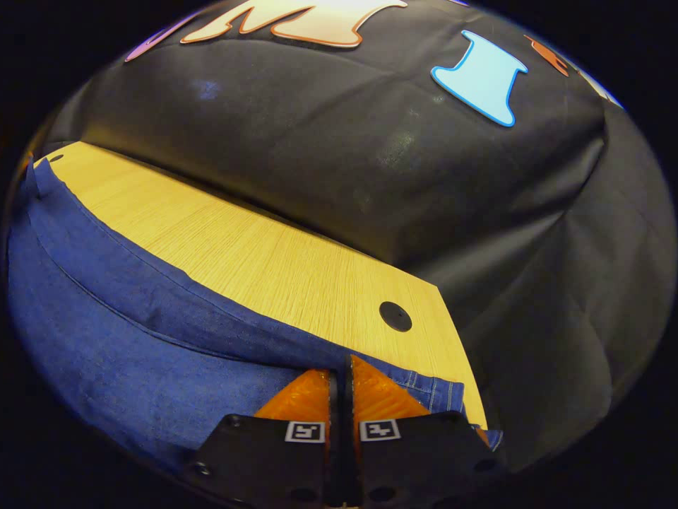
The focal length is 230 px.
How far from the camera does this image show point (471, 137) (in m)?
0.23

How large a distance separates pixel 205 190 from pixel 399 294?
0.35m

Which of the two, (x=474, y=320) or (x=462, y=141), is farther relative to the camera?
(x=474, y=320)

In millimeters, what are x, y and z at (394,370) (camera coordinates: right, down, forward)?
(52, 124, 182)

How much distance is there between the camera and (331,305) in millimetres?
231

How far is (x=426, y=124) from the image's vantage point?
0.22 m

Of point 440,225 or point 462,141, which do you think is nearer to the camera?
point 462,141

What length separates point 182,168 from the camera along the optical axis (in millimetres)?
259

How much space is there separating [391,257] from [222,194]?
30.9cm

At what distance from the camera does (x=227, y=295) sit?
0.17 meters

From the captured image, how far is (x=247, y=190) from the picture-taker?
11.32 inches

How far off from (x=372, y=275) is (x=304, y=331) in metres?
0.17

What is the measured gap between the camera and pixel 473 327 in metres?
0.53

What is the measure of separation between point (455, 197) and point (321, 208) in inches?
8.02

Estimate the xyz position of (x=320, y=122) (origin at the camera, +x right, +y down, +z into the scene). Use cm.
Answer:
(-2.2, -17.1, 21.5)

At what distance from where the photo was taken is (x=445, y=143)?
0.24m

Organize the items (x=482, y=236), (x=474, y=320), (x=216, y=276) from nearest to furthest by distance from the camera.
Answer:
1. (x=216, y=276)
2. (x=482, y=236)
3. (x=474, y=320)

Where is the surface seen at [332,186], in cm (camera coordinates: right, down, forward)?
(-0.9, -10.0, 27.8)

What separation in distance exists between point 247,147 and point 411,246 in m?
0.31

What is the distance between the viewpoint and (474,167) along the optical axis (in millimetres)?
261

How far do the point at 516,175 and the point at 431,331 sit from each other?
31.9 centimetres

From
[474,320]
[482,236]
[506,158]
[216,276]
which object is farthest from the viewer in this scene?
[474,320]

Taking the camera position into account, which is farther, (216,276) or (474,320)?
(474,320)
